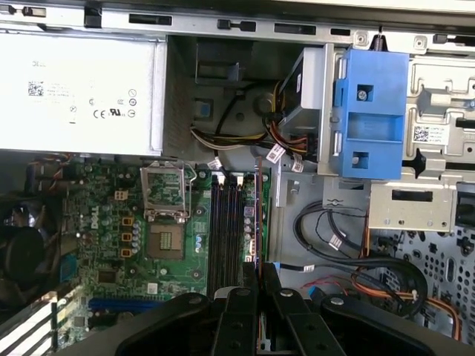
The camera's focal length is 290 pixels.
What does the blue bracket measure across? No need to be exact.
2 inches.

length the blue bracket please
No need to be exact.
3 inches.

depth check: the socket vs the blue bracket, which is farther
The socket.

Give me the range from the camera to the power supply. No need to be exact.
8 inches.

